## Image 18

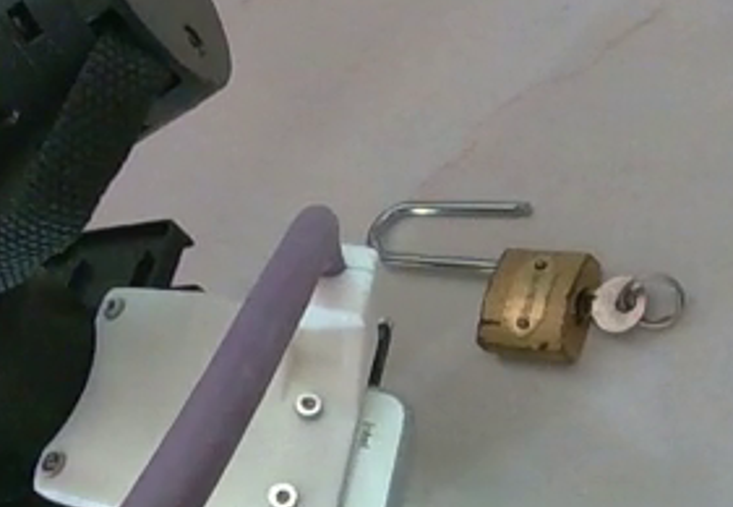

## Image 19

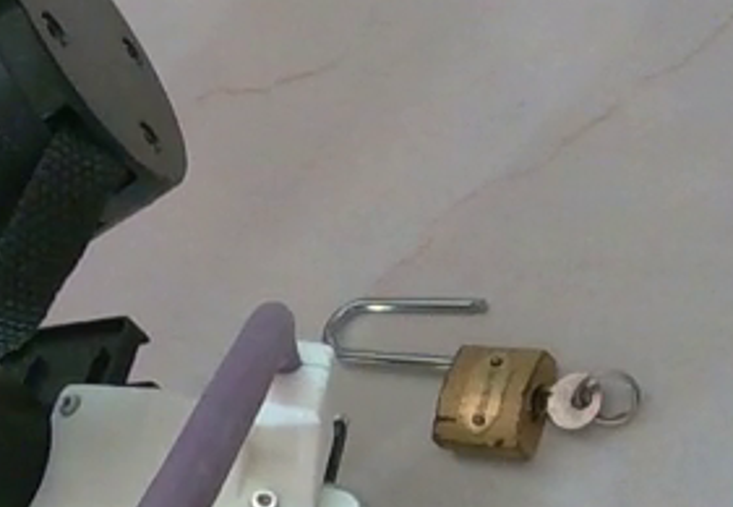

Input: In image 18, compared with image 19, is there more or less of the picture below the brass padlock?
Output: more
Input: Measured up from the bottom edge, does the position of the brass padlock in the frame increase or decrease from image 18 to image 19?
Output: decrease
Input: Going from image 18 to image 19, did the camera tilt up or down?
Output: up
